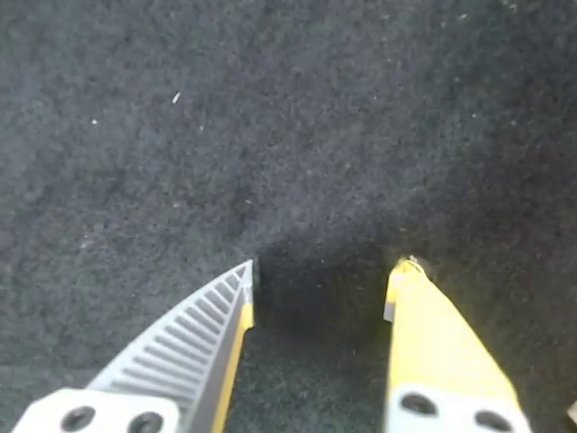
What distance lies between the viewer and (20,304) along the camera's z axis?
0.13 metres

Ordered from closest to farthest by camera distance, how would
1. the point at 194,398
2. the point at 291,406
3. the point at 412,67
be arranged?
the point at 194,398
the point at 412,67
the point at 291,406

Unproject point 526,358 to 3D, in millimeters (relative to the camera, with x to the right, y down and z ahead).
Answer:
(80, 48, 133)

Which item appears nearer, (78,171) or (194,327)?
(194,327)

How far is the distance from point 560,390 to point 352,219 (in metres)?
0.09

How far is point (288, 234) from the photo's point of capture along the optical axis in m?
0.12

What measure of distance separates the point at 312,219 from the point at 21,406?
12.0cm

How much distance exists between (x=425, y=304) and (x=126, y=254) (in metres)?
0.09

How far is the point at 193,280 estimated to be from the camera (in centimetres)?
12.8

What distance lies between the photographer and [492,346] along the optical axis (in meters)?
0.13

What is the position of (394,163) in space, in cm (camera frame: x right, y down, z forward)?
(3.3, -1.4, 11.8)

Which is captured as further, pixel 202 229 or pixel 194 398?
pixel 202 229

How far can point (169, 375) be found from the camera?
0.08 meters

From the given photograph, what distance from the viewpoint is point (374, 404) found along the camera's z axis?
0.14m

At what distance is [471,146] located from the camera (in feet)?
0.38

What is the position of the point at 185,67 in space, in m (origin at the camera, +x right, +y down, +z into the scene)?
(-0.026, -0.039, 0.112)

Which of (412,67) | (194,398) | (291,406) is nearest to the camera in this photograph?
(194,398)

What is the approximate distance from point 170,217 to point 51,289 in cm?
4.5

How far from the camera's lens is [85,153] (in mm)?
119

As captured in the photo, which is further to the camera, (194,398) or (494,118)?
(494,118)

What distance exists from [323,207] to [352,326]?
4.0 cm

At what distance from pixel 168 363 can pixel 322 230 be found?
0.06 metres

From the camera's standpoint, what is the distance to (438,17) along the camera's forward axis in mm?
108
